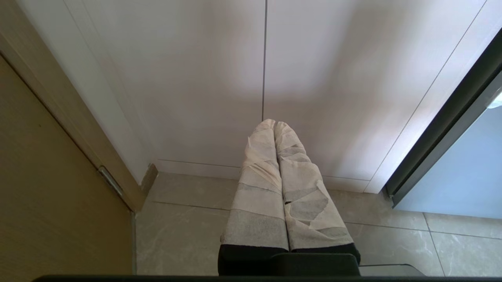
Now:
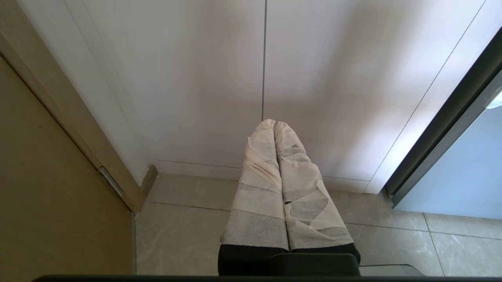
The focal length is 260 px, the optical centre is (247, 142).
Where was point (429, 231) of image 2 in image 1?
[429, 230]
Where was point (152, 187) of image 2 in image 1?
[152, 186]
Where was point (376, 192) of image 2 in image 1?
[377, 191]
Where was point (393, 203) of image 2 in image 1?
[394, 203]
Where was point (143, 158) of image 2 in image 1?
[143, 158]
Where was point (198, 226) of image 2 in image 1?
[198, 226]
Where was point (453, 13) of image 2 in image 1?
[454, 13]
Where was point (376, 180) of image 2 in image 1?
[376, 180]
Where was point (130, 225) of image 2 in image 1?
[131, 224]
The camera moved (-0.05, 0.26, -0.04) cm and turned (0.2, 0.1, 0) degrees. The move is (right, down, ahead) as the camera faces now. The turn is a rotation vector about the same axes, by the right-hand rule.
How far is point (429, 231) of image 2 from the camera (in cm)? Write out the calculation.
In image 1: (429, 230)
Lens distortion: small
Corrected for the turn = (429, 230) rotated by (-0.2, -0.1, 0) degrees = (429, 231)
Disparity in x = 429 - 429 = 0 px, too small to triangulate
Depth ≈ 103.6 cm
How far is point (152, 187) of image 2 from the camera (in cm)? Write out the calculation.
In image 1: (152, 186)
Lens distortion: small
Corrected for the turn = (152, 186) rotated by (-0.2, -0.1, 0) degrees = (151, 187)
Disparity in x = 151 - 152 = -1 px, too small to triangulate
Depth ≈ 115.6 cm
